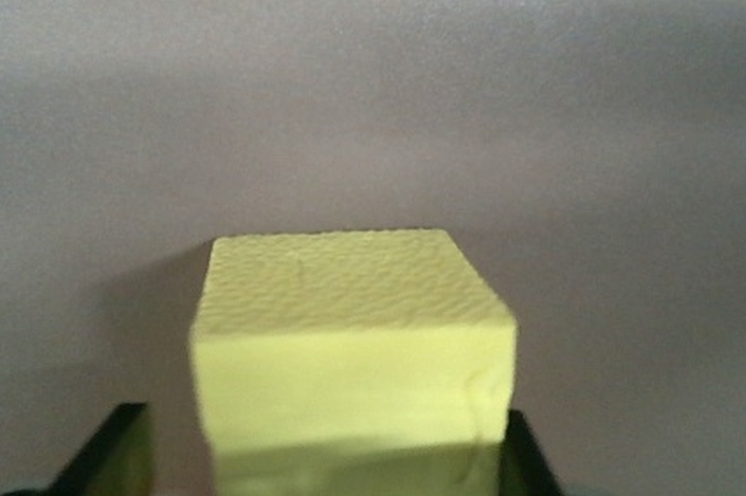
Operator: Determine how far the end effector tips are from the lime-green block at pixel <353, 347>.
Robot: 57 mm
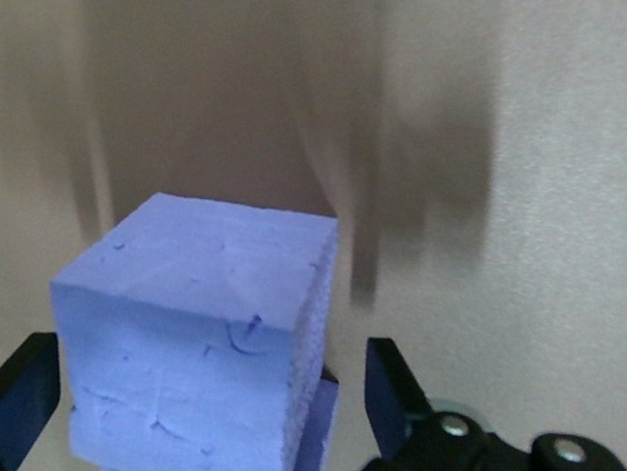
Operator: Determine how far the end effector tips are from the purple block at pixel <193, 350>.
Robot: 50 mm
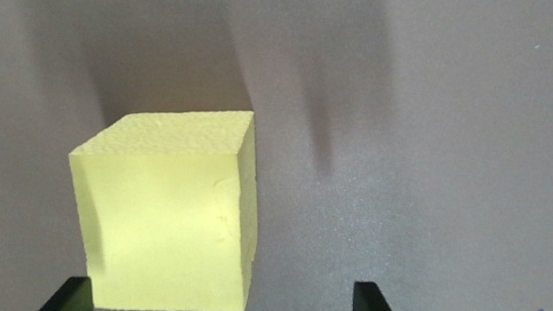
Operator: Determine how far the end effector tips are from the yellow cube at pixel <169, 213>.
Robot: 41 mm
